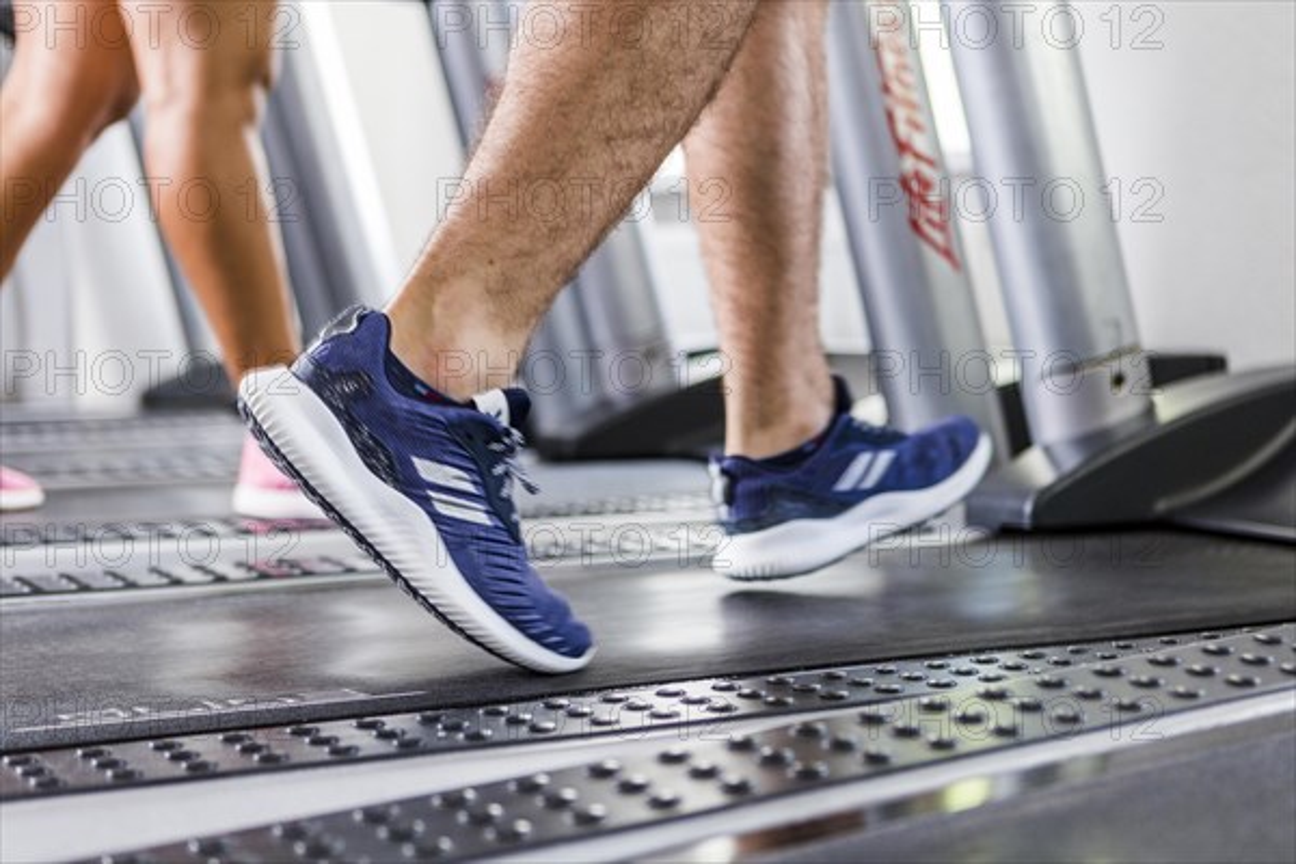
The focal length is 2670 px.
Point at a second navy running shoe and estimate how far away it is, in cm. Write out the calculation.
Pixel: (417, 487)
Endpoints: (301, 357), (577, 668)
Apparent size = √((577 - 301)² + (668 - 357)²) = 416 px
True size ≈ 25.9 cm
Depth = focal length · true size / apparent size = 2670 · 25.9 / 416 = 166.2 cm
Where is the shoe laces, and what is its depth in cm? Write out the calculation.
Pixel: (510, 465)
Endpoints: (506, 426), (517, 519)
Apparent size = √((517 - 506)² + (519 - 426)²) = 94 px
True size ≈ 6.1 cm
Depth = focal length · true size / apparent size = 2670 · 6.1 / 94 = 173.3 cm
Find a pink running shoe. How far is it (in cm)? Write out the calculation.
Pixel: (268, 489)
Endpoints: (240, 465), (322, 517)
Apparent size = √((322 - 240)² + (517 - 465)²) = 97 px
True size ≈ 10.2 cm
Depth = focal length · true size / apparent size = 2670 · 10.2 / 97 = 280.8 cm
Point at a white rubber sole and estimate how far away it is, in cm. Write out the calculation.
Pixel: (381, 515)
Endpoints: (243, 381), (536, 670)
Apparent size = √((536 - 243)² + (670 - 381)²) = 412 px
True size ≈ 25.4 cm
Depth = focal length · true size / apparent size = 2670 · 25.4 / 412 = 164.6 cm
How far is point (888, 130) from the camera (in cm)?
284.9
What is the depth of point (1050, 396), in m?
2.722
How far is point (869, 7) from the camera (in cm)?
282.4
